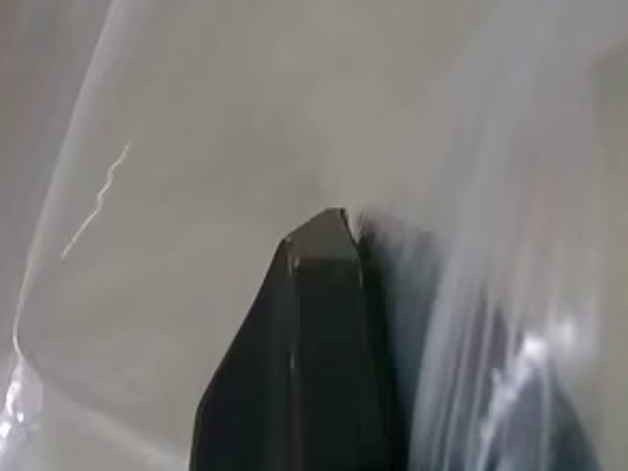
- What's the range from the camera to the spot at column 404, row 332?
- Approximately 7.2 cm.
- The spot at column 228, row 424: more than 10 cm from the lens or not? Reply YES or NO.
- NO.
- Can you tell how far the spot at column 352, row 317 is from the camera?
- Approximately 7.0 cm.
- Quick one: depth of the spot at column 391, row 412?
- Approximately 6.6 cm.
